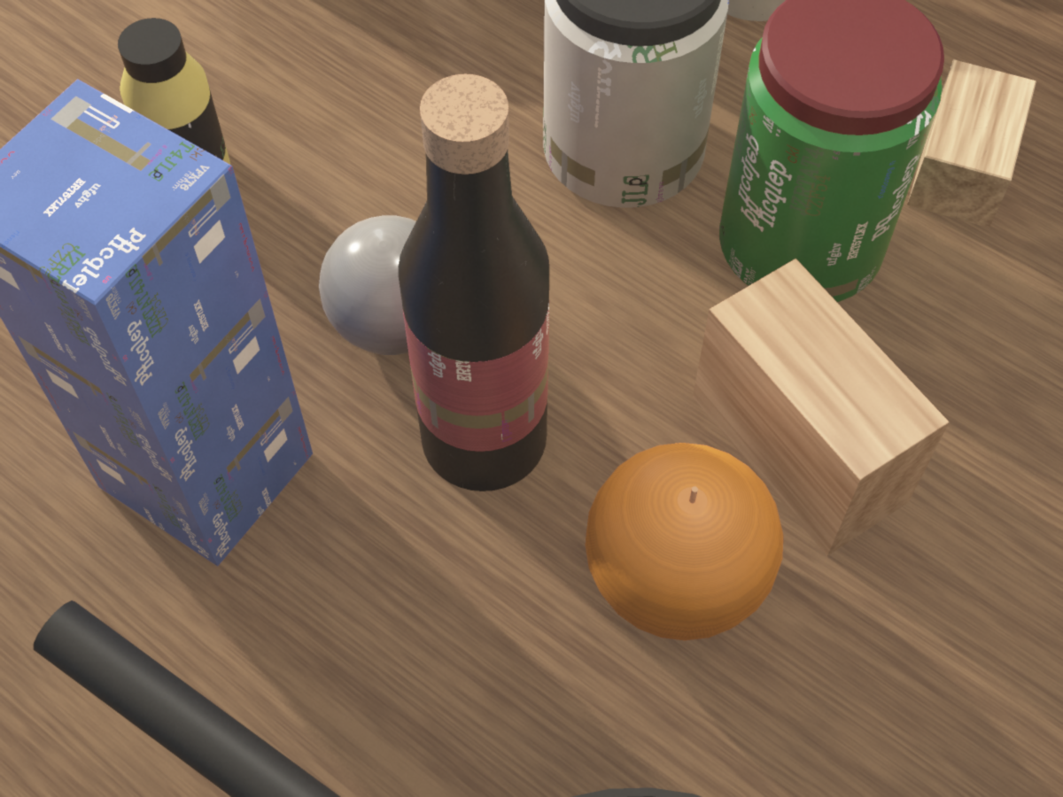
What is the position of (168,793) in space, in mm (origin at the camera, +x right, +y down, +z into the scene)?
(-152, 165, 601)

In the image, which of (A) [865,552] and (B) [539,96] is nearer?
(A) [865,552]

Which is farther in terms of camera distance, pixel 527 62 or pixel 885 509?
pixel 527 62

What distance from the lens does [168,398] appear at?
539 millimetres

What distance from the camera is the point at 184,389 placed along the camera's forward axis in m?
0.546

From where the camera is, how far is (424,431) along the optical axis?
25.68 inches

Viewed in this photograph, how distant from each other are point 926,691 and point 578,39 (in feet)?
1.083

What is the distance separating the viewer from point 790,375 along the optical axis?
61.4cm

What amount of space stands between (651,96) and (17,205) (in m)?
0.307

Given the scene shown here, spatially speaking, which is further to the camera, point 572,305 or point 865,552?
point 572,305

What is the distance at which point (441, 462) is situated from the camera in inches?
26.03

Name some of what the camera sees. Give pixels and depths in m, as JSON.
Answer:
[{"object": "bottle", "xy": [475, 297], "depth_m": 0.542}, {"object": "box", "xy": [148, 317], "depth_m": 0.500}]

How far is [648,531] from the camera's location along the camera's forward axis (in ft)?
1.906

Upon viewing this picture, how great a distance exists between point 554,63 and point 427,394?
0.185m

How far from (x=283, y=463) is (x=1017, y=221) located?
0.398 meters

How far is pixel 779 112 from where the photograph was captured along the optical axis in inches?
24.49

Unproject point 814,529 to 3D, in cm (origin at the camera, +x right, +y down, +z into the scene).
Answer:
(12.8, 5.9, 65.2)

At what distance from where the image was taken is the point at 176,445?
22.17 inches
